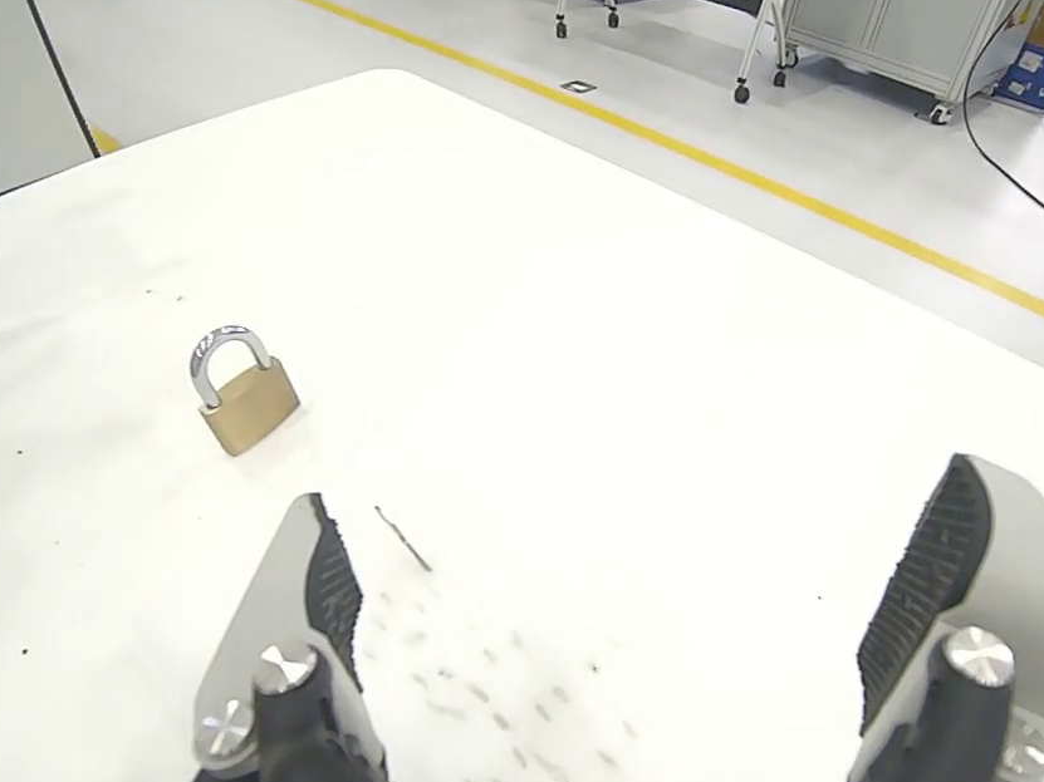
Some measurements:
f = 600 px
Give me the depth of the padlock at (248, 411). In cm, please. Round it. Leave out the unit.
30
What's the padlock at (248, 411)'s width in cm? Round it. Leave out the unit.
4
